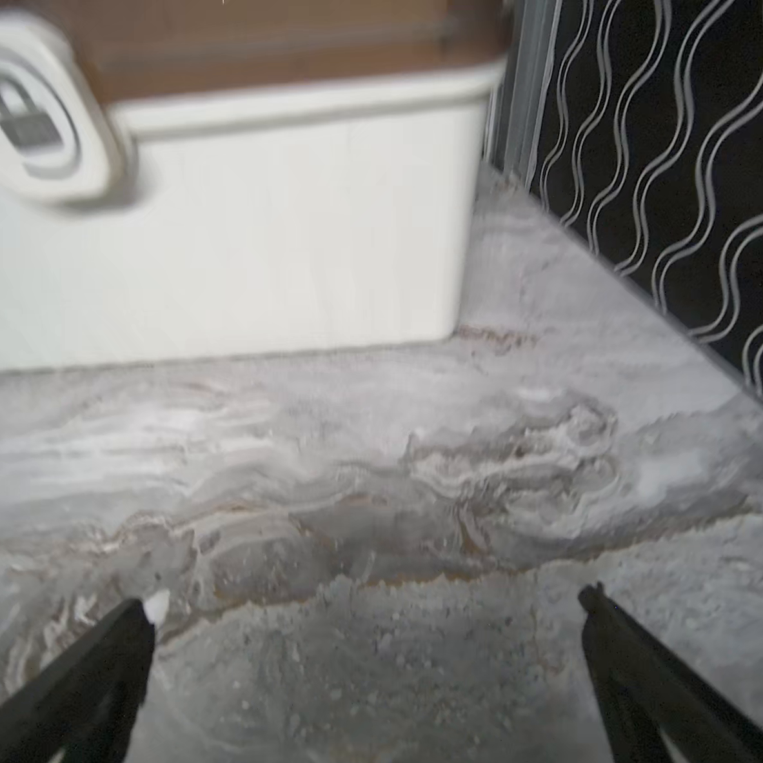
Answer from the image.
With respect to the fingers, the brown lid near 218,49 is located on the left.
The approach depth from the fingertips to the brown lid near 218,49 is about 0.108 m.
